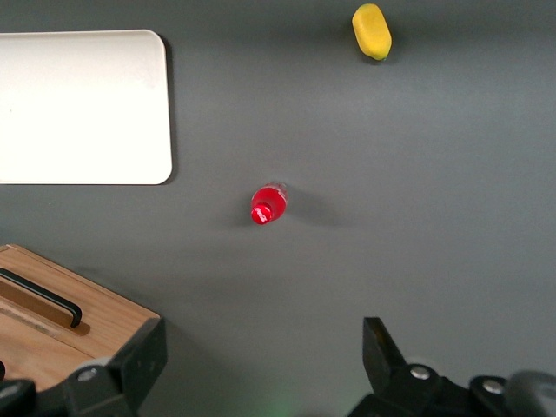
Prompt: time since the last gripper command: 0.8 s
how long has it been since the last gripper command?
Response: 0.8 s

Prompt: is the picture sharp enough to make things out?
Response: yes, the objects are clear and easy to make out.

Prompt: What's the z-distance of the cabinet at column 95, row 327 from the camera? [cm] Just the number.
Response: 57.7

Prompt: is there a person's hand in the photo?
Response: no, there's no hand in view.

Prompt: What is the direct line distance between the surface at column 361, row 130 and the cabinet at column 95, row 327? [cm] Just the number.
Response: 57.7

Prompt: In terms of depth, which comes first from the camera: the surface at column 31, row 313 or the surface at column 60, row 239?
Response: surface at column 31, row 313

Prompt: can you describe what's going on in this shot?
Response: a plain grey surface is seen from above, with a white rounded-corner tray or board at the upper left, a small red bottle near the middle and a yellow object at the top right. part of a wooden piece with black handles sits at the lower left. black gripper parts poke in along the bottom edge.

